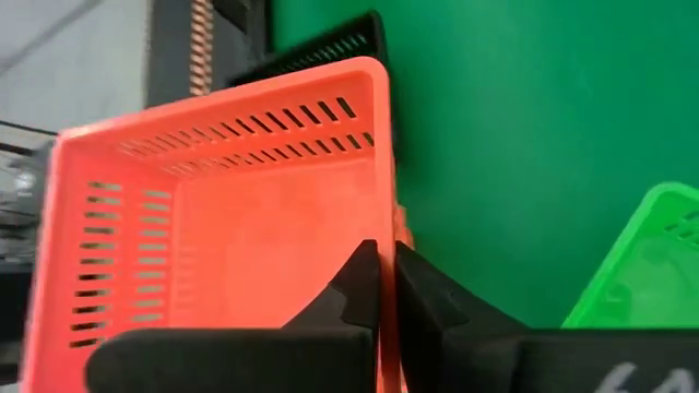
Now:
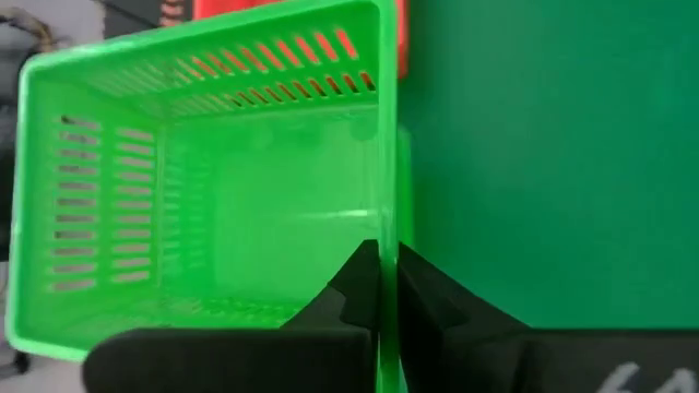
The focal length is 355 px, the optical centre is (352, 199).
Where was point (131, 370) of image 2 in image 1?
on the gripper
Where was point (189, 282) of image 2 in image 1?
out of view
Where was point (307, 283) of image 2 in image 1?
out of view
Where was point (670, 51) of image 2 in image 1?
out of view
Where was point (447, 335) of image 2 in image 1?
on the gripper
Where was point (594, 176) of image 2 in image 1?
out of view
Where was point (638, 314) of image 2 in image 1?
out of view
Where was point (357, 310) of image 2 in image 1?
on the gripper
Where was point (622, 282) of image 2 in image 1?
out of view
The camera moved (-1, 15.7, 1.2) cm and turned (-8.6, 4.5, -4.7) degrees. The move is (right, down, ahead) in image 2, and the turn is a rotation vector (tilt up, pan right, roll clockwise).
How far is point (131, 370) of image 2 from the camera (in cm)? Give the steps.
Same point in image 1: it moves with the camera, so can't triangulate
Depth by eye ~ 3.5 cm
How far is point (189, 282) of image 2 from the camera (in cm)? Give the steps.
Same point in image 1: out of view, so can't triangulate
Depth by eye ~ 19.6 cm
